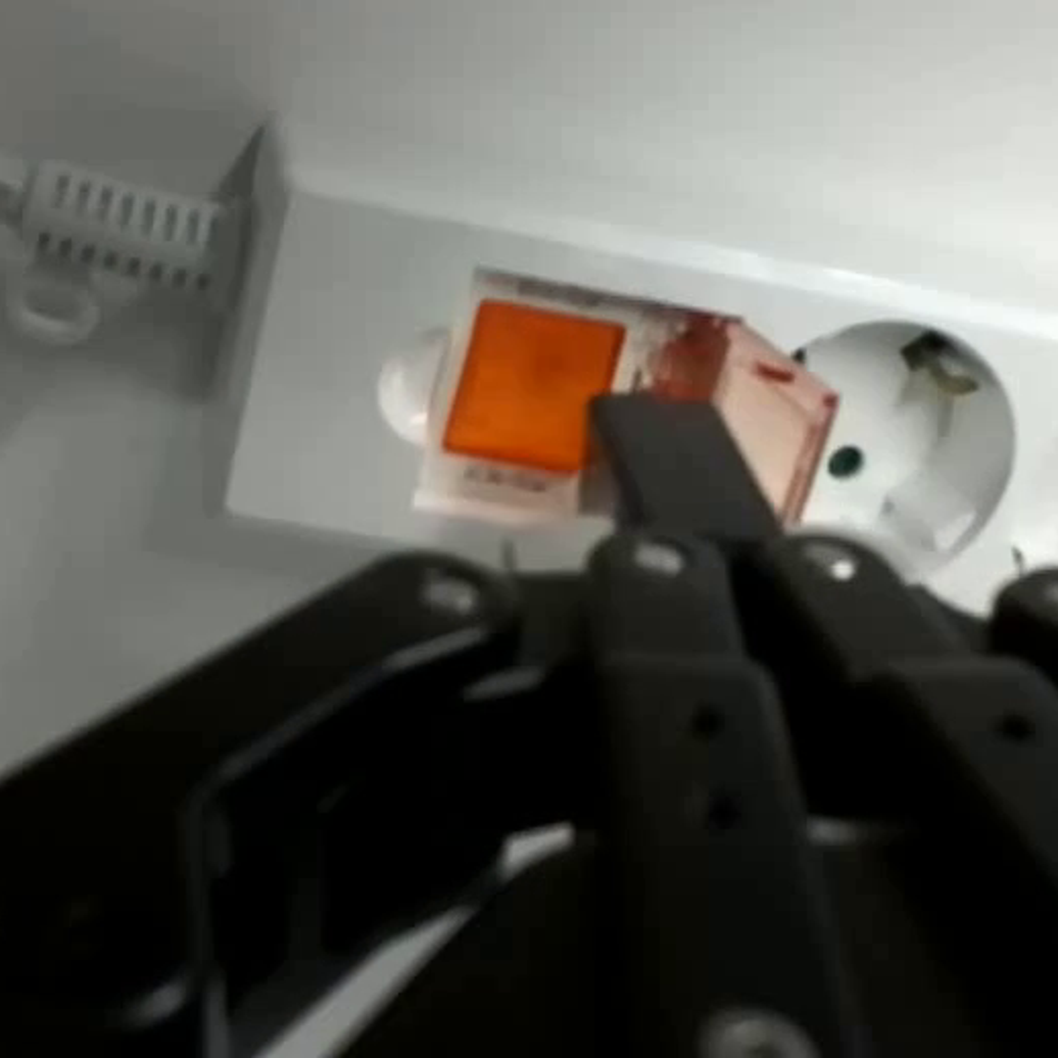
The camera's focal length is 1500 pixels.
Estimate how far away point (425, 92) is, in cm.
21.8
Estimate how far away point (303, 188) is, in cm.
18.6
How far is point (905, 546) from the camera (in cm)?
21.7
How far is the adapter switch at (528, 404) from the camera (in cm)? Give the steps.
Real span ≈ 2.2 cm
Opposite edges: (513, 468), (551, 311)
Apparent span = √((551 - 513)² + (468 - 311)²) = 162 px
Distance = focal length × real span / apparent span = 1500 × 2.2 / 162 = 20.4 cm
